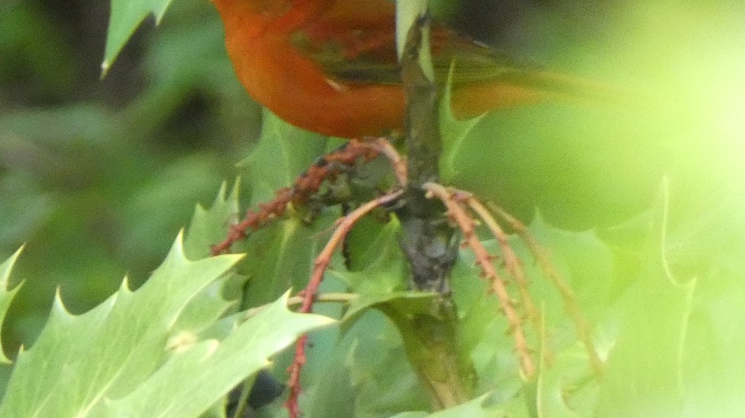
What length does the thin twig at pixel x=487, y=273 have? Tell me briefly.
At its longest, the thin twig at pixel x=487, y=273 measures roughly 65 millimeters.
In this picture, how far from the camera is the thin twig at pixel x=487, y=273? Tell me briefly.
In this image, the depth of the thin twig at pixel x=487, y=273 is roughly 659 millimeters.
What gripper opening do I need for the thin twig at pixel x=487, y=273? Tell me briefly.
For the thin twig at pixel x=487, y=273, the width is 4 millimeters.
